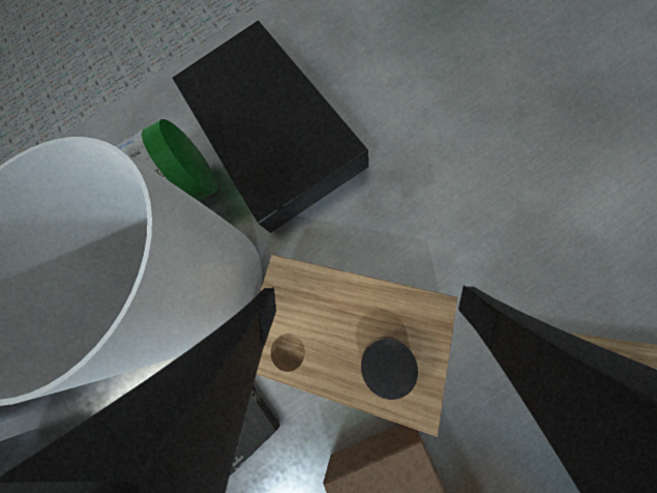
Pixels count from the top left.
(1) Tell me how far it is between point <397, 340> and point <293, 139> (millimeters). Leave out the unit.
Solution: 170
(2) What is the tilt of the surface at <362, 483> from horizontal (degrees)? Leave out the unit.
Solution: 0
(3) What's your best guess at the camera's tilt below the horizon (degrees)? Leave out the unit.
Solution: 73
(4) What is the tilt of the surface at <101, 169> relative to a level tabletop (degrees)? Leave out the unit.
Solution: 89
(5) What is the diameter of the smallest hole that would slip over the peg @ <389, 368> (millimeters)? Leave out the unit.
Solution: 30
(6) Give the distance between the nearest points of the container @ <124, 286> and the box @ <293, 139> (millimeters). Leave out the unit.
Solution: 17
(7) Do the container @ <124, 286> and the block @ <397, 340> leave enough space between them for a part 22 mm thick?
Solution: no
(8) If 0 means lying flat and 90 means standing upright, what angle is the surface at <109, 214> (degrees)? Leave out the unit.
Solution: 88
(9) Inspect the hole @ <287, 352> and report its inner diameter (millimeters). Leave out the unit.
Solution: 22
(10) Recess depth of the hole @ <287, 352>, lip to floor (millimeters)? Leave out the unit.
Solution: 10
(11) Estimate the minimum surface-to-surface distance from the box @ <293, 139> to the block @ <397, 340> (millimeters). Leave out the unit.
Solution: 32
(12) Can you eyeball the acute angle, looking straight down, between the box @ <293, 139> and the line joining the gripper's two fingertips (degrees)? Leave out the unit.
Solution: 58
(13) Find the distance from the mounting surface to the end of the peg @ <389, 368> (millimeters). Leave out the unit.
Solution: 13
